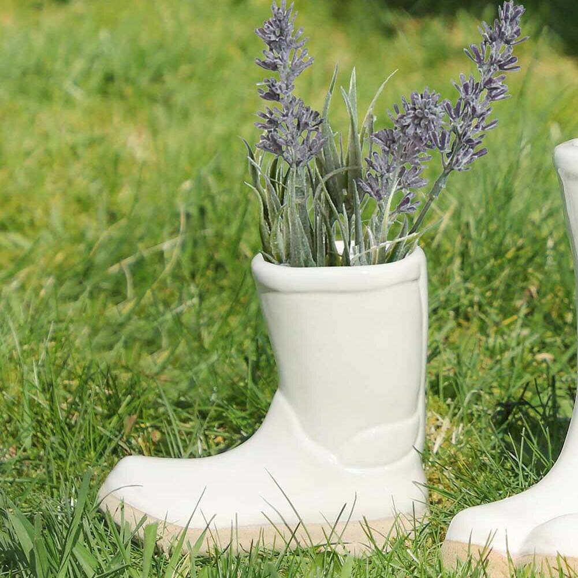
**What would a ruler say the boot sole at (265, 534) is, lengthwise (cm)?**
15.0 cm.

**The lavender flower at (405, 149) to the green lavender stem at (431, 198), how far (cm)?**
2.6 cm.

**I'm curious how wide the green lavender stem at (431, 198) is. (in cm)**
0.3 cm.

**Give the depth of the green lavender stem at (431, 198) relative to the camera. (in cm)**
63.6 cm.

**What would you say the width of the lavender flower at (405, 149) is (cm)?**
2.9 cm.

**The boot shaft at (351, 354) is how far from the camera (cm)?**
64.0 cm.

